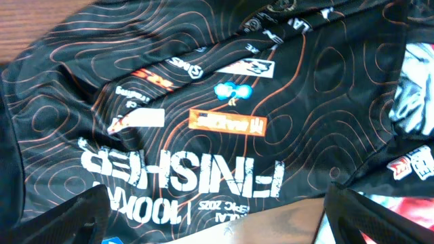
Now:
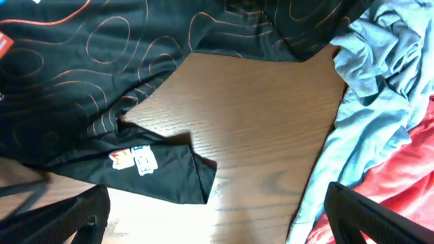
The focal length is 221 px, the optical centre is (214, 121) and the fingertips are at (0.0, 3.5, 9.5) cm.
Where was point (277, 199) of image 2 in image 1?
[288, 238]
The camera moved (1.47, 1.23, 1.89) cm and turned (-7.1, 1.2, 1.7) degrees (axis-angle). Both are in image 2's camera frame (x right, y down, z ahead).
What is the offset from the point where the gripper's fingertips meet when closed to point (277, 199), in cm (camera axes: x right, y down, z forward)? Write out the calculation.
Match in image 1: (288, 238)
Lens distortion: small
With the camera's turn undone = (288, 238) rotated by (7.1, -1.2, -1.7) degrees = (282, 202)
Shift in x = 282 - 277 = 5 px, too small to triangulate
Depth: about 32.0 cm
Right of the camera: about 9.0 cm
Down from the camera: about 11.5 cm
Offset = (right, down, depth) - fingertips = (9.0, 11.5, 32.0) - (0.0, 3.5, 9.5) = (9.0, 8.0, 22.5) cm
Would the fingertips close on that exact spot? no
